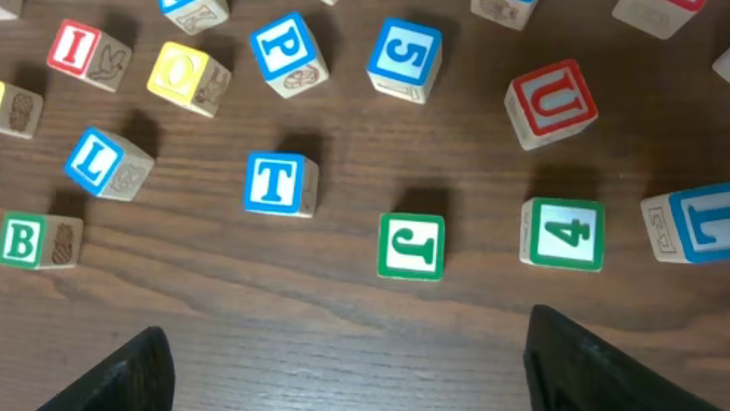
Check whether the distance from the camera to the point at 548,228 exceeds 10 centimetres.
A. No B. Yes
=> B
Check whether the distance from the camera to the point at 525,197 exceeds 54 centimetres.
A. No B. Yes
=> A
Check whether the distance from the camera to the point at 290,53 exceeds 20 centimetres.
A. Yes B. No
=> A
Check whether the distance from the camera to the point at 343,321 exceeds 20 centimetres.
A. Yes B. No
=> A
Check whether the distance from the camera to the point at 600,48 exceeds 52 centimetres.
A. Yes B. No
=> B
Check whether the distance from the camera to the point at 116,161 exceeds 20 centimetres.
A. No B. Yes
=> B
